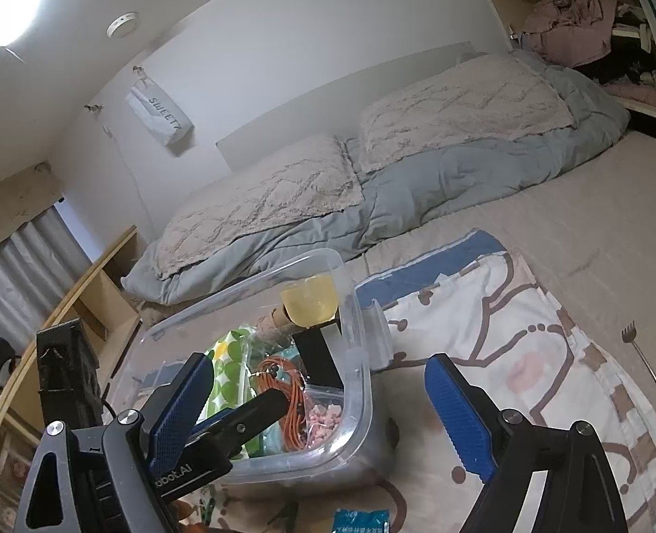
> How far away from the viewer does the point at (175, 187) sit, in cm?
99.1 centimeters
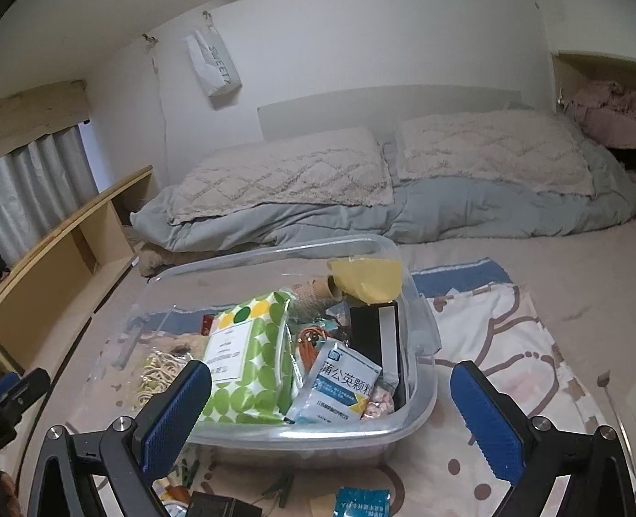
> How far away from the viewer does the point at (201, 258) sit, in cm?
72.4 centimeters
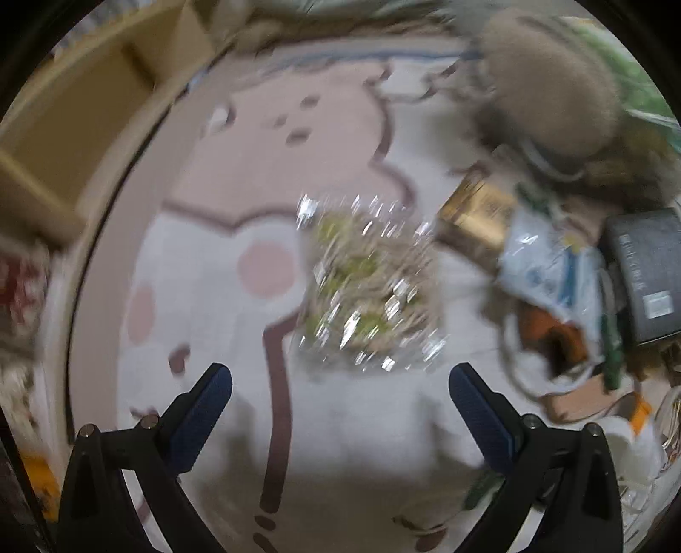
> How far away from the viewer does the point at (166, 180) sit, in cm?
24.5 centimeters
